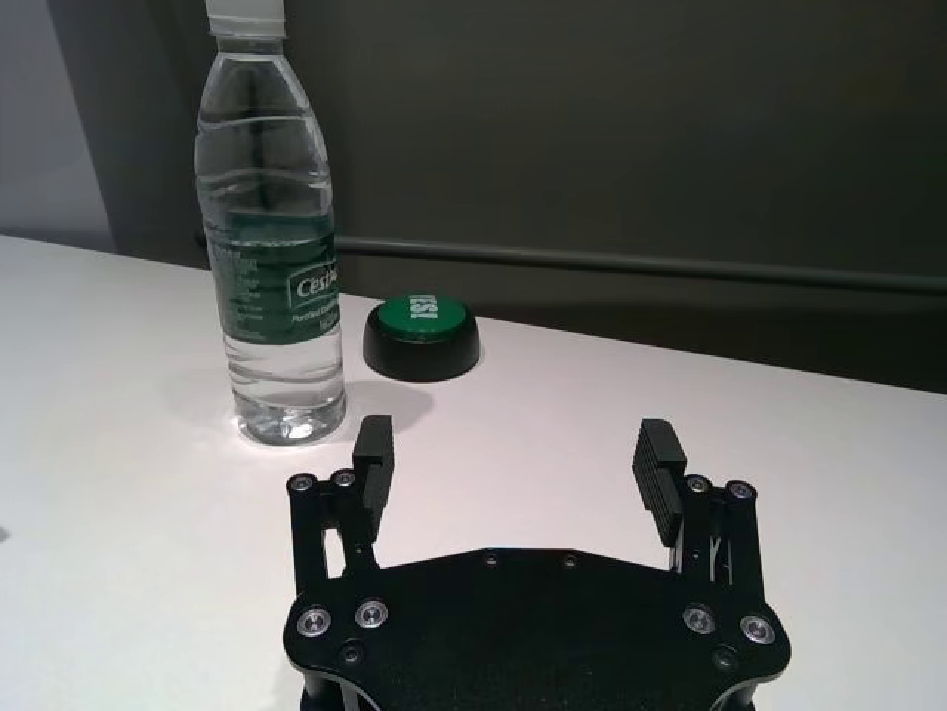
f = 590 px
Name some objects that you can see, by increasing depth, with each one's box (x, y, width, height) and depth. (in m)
1. clear plastic water bottle: [195, 0, 151, 444], 0.256 m
2. green and black button: [363, 293, 116, 89], 0.398 m

